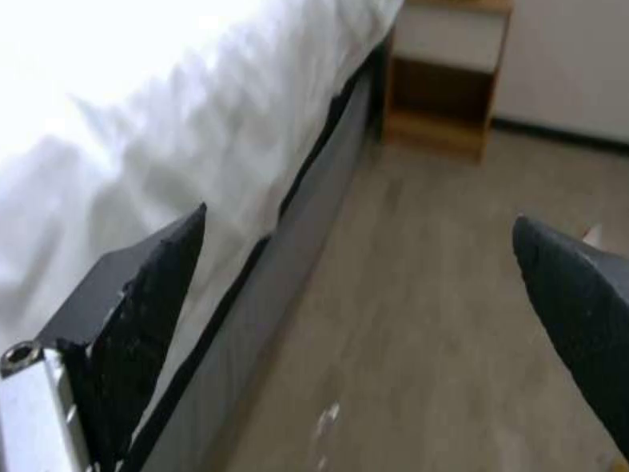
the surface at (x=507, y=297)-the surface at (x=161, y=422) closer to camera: The surface at (x=161, y=422).
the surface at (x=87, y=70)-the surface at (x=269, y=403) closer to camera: The surface at (x=87, y=70).
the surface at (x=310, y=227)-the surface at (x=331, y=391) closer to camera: The surface at (x=331, y=391).
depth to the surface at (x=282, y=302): 93.2 cm.
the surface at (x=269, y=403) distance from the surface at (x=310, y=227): 34.9 cm.
